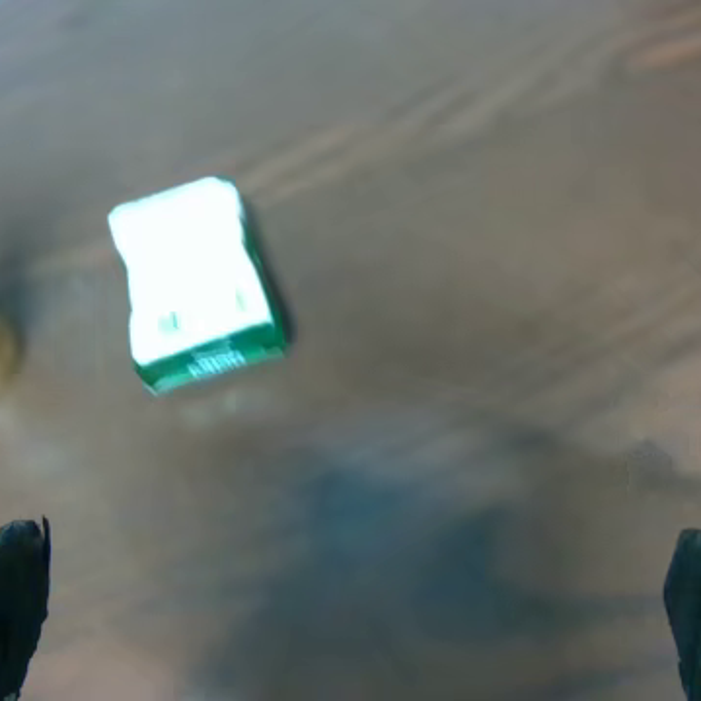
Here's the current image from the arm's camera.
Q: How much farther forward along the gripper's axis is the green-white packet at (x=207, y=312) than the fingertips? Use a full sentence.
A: The approach-axis offset between the TCP and the green-white packet at (x=207, y=312) is 5.9 inches.
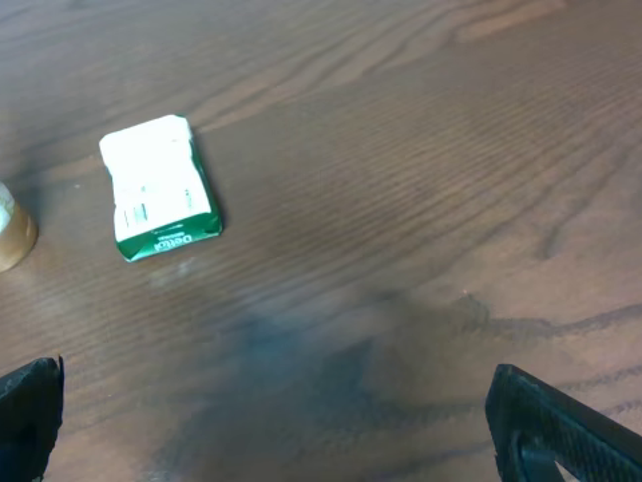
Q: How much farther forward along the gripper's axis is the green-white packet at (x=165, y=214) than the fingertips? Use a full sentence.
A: The approach-axis offset between the TCP and the green-white packet at (x=165, y=214) is 5.7 inches.
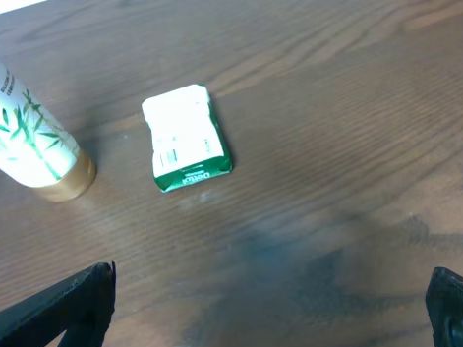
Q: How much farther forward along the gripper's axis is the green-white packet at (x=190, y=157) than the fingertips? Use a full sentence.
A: The approach-axis offset between the TCP and the green-white packet at (x=190, y=157) is 5.7 inches.
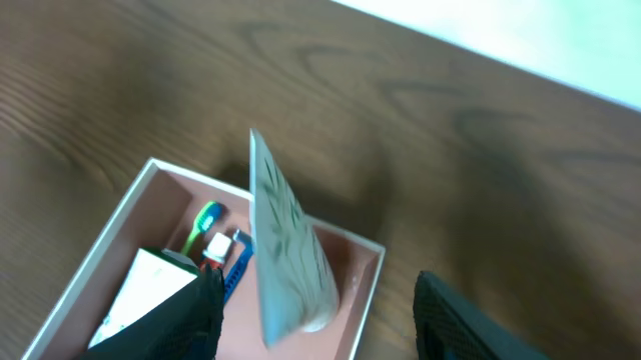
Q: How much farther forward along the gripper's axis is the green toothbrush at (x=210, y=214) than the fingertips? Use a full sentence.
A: The approach-axis offset between the TCP and the green toothbrush at (x=210, y=214) is 7.5 inches.
